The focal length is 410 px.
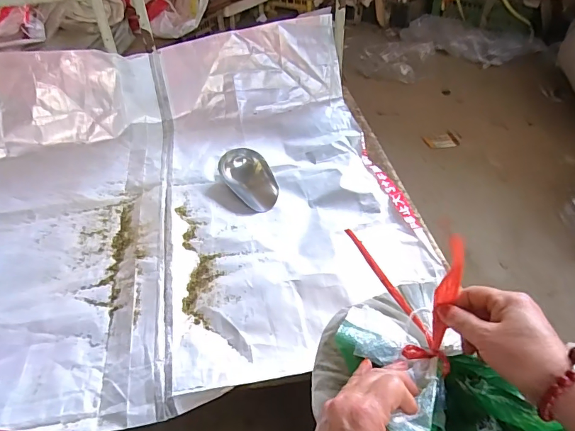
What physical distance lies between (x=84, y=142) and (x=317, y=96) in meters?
0.656

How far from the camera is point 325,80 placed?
1.148 meters

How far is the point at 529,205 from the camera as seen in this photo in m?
1.205

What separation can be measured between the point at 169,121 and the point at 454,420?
3.296ft

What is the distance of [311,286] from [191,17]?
146.1 cm

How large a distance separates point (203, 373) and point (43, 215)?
0.556 m

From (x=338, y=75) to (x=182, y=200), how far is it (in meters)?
0.573

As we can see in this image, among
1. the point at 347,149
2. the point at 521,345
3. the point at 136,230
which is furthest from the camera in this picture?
the point at 347,149

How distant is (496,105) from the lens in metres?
1.639

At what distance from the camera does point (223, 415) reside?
31.10 inches

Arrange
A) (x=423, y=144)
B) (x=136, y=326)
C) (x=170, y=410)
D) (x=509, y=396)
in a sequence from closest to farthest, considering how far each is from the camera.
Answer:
(x=509, y=396), (x=170, y=410), (x=136, y=326), (x=423, y=144)

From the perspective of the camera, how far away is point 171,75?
1055 millimetres

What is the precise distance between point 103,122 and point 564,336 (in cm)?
122.0

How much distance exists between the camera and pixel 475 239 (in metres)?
1.101

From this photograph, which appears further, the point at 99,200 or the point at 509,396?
the point at 99,200

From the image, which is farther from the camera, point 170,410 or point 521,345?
point 170,410

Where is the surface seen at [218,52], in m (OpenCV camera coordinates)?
(-0.187, -0.439, 1.097)

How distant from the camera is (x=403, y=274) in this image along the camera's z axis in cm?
76.2

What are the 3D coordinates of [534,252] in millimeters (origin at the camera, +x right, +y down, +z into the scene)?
(607, 90, 1064)

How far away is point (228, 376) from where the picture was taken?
61.7cm

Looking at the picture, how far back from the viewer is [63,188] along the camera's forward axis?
964 millimetres

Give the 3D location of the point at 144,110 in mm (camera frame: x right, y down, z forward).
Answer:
(-393, -289, 1102)

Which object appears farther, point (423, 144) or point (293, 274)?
point (423, 144)
